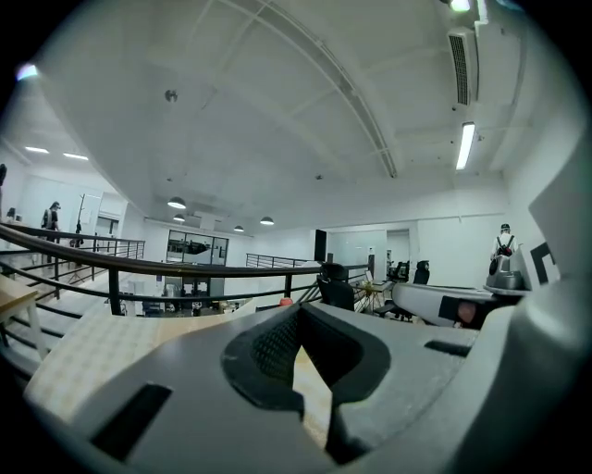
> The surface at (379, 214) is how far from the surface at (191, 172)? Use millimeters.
5516 millimeters
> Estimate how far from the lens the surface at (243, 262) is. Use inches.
246.5 inches
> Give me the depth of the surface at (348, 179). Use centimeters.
388.7 centimeters
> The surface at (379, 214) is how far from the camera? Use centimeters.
345.0 centimeters
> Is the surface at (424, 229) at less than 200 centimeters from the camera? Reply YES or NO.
NO
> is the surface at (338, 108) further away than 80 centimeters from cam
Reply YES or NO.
YES
